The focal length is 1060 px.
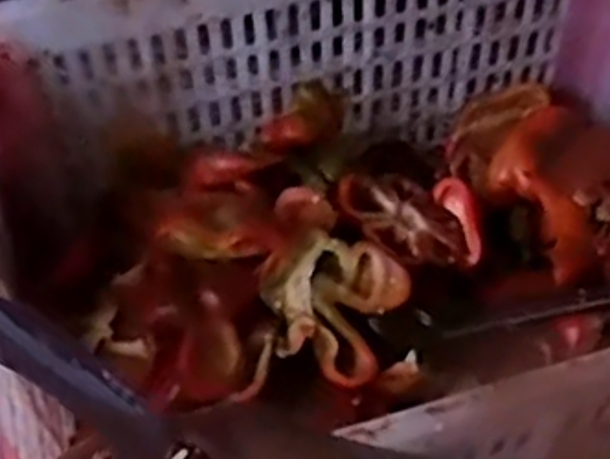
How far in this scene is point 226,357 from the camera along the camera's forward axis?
0.703 m

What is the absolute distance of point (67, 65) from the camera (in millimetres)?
740

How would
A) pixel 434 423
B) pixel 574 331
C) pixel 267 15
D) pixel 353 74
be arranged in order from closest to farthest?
pixel 434 423, pixel 574 331, pixel 267 15, pixel 353 74

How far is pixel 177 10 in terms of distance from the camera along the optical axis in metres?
0.726

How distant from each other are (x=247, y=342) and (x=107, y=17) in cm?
23.6

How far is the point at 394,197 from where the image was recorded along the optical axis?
77.5 cm

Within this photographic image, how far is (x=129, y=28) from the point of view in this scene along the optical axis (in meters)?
0.731

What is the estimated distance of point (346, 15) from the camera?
781mm

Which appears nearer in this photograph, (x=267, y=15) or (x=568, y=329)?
(x=568, y=329)

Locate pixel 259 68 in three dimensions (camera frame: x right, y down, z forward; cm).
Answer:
(-3.3, -11.9, 79.2)

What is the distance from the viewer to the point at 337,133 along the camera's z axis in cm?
84.3

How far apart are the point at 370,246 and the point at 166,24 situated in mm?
206

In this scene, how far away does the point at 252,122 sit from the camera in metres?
0.836

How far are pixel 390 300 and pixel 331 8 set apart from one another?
22.3 centimetres

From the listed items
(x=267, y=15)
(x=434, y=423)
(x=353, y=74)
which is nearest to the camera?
(x=434, y=423)

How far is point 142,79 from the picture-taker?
768mm

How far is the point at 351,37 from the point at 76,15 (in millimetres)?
206

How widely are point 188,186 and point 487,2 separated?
10.54 inches

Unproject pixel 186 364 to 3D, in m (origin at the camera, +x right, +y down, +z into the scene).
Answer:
(-0.078, 0.089, 0.699)

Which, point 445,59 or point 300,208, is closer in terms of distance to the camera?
point 300,208

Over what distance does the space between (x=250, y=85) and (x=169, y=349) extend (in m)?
0.219

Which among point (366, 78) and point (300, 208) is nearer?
point (300, 208)

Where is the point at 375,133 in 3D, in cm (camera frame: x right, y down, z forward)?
(6.0, -8.1, 88.9)
